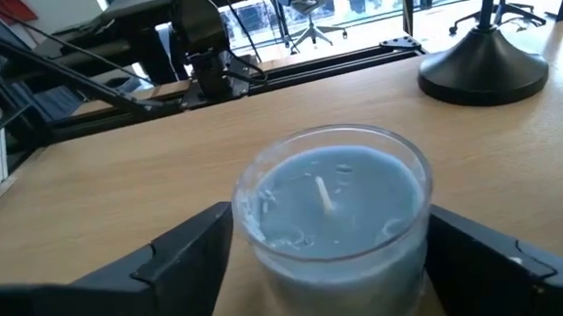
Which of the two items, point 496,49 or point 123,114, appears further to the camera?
point 123,114

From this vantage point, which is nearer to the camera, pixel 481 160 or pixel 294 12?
pixel 481 160

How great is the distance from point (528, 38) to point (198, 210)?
54.3cm

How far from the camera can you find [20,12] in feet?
10.178

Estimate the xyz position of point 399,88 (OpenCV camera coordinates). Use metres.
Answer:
(0.169, -0.100, 0.444)

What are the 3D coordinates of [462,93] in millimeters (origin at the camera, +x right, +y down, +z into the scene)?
(227, -82, 385)

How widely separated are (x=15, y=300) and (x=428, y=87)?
0.465 metres

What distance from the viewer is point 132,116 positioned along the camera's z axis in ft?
1.912

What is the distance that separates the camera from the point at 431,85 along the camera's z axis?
418 millimetres

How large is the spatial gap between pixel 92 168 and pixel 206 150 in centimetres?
17.5

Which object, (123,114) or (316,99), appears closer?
(316,99)

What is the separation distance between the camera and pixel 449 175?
304 mm

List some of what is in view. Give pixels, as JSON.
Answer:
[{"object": "pale blue candle", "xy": [333, 213]}]

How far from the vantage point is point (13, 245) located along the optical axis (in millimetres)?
374

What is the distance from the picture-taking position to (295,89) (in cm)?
51.3

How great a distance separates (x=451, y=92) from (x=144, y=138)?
17.56 inches

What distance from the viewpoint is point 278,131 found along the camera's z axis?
432 millimetres

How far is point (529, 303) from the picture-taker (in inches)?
2.27
